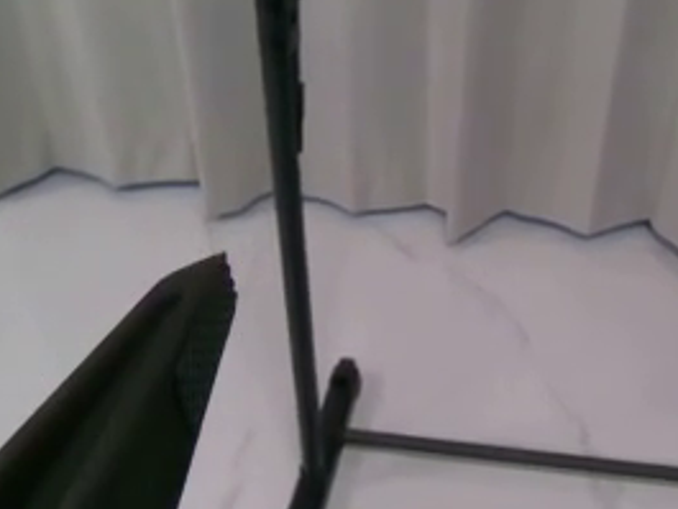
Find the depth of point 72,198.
approximately 5.1 ft
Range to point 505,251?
approximately 4.7 ft
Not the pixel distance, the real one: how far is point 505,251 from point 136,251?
approximately 2.0 ft
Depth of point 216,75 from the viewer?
approximately 4.5 ft
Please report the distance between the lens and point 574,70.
approximately 4.2 ft
